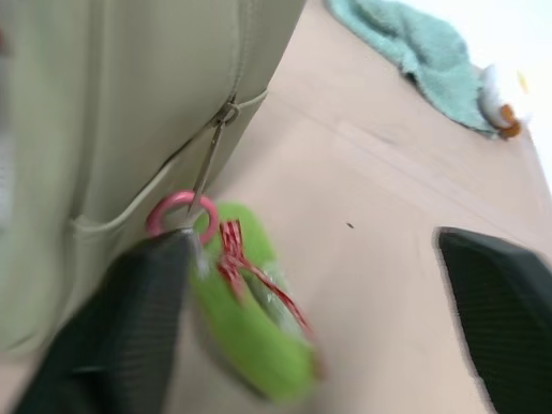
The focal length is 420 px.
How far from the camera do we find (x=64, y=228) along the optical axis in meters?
0.091

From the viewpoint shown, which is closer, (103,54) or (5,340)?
(103,54)

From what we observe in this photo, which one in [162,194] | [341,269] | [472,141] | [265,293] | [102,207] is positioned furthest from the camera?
[472,141]

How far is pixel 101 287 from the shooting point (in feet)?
0.229

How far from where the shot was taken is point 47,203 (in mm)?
86

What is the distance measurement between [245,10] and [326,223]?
15.7 cm

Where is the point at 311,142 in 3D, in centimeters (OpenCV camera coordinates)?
(2.5, -4.6, 30.0)

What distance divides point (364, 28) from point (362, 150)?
0.790ft

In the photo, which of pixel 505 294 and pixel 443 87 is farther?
pixel 443 87

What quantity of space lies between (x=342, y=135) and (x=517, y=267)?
0.263m

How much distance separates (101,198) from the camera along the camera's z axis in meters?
0.090

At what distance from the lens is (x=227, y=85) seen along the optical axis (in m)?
0.111

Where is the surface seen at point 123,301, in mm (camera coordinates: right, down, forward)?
(-24, 15, 67)

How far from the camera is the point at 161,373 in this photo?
0.076m

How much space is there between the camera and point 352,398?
171 mm

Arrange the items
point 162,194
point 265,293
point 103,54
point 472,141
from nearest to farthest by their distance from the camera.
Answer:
point 103,54 < point 162,194 < point 265,293 < point 472,141

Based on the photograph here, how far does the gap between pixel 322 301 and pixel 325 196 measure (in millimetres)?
81

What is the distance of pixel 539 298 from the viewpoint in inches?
2.64

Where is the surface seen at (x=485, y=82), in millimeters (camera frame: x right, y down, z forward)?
(238, -142, 475)

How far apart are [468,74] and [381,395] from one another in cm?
41.6

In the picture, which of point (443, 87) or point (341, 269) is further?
point (443, 87)

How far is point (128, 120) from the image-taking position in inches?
3.14

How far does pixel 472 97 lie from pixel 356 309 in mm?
360
